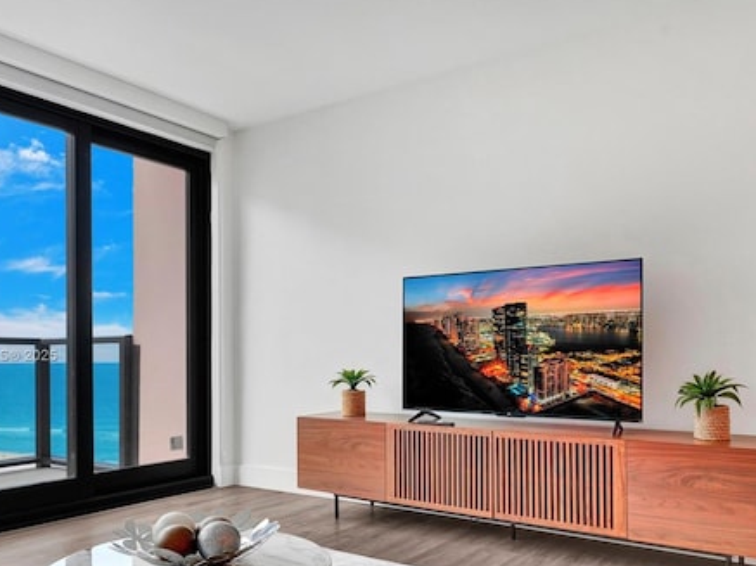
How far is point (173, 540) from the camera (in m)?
1.641
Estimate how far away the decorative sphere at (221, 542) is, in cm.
163.6
